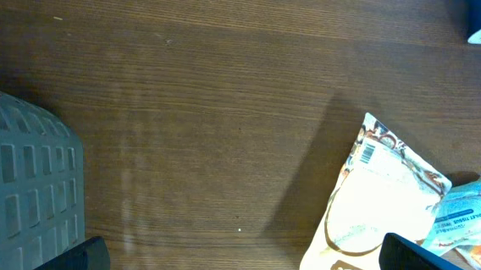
Report the distance the snack bag at <391, 189> lies ahead of the fingertips along the gripper's heading. Tell me briefly. -> Around 19.5 cm to go.
Forward distance along the gripper's axis, fingertips to the grey crate at <28, 147>? Tell me briefly. -> 12.2 cm more.
How far should you strafe to line up with the snack bag at <391, 189>? Tell me briefly. -> Something like 16.7 cm right.
Is the grey crate at <28, 147> left or right of the robot hand? Tell me briefly. -> Pretty sure it's left.
